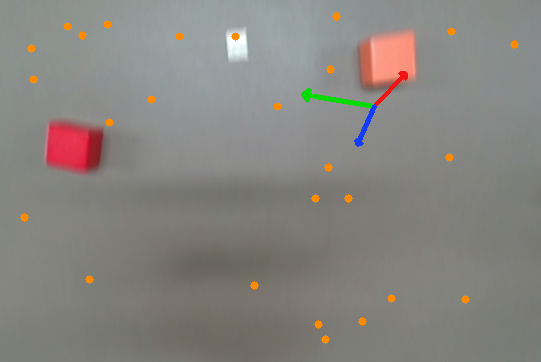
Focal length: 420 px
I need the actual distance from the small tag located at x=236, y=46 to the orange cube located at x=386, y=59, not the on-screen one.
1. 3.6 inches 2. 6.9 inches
2
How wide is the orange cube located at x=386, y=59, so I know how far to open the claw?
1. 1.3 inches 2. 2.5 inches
2
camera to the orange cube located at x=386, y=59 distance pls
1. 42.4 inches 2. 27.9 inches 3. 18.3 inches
3
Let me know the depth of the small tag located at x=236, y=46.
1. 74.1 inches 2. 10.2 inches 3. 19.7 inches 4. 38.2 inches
3
